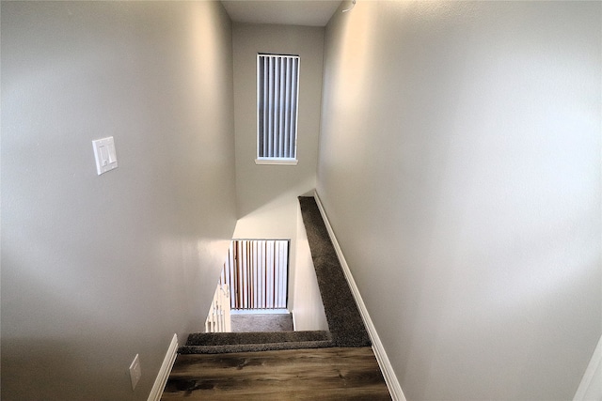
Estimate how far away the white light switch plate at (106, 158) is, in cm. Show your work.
Endpoints: (102, 138), (108, 171)
True size ≈ 11.2 cm
Apparent size = √((108 − 102)² + (171 − 138)²) = 34 px
Focal length ≈ 310 px
Distance from the camera = focal length × true size / apparent size = 310 × 11.2 / 34 = 102.1 cm
